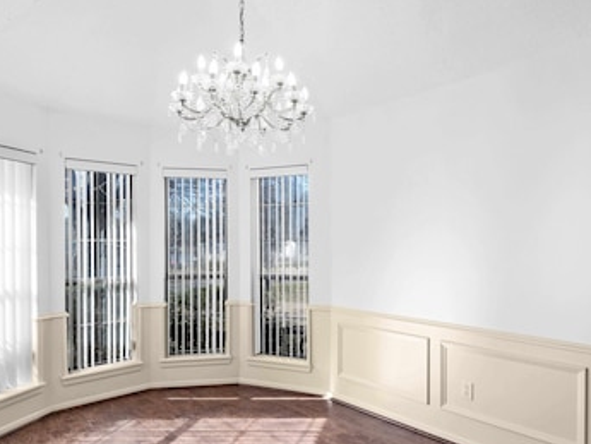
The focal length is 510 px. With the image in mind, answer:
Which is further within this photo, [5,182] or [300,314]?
[300,314]

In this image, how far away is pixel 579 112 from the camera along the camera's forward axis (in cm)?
337

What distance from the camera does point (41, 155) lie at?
4741 mm

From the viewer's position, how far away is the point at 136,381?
5.31 meters

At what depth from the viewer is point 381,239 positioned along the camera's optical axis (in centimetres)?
473

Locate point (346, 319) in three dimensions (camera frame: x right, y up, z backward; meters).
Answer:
(0.52, -1.00, -5.02)

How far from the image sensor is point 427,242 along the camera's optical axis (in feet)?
14.1

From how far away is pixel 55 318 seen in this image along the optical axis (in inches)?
185

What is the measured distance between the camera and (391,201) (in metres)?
4.65

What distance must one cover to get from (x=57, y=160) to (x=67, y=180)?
21cm

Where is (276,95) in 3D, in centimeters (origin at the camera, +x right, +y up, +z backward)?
(-10, 70, -297)

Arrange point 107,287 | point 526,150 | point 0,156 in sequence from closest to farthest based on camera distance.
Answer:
point 526,150 < point 0,156 < point 107,287

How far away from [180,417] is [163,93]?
9.78 feet

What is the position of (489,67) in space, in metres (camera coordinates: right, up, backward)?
(1.43, 1.12, -3.87)

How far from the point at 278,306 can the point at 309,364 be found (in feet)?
2.41

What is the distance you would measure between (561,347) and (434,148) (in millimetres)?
1858

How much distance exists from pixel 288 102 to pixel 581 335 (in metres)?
2.39

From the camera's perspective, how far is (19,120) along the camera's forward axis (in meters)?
4.52

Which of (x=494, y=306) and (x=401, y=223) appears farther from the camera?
(x=401, y=223)

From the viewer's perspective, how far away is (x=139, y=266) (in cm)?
538

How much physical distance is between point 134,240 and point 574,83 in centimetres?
417

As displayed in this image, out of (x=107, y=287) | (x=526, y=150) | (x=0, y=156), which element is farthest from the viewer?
(x=107, y=287)

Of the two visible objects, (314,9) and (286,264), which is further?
(286,264)
